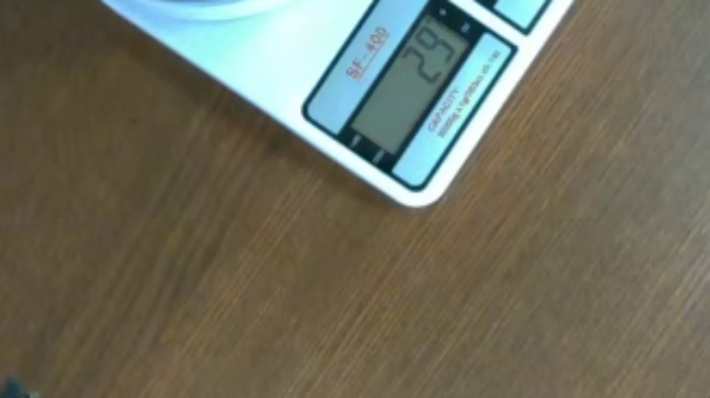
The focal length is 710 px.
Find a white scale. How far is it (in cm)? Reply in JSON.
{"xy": [379, 52], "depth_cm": 26.8}
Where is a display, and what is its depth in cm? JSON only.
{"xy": [408, 87], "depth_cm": 26.9}
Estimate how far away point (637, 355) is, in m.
0.272
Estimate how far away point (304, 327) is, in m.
0.283
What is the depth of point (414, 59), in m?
0.268
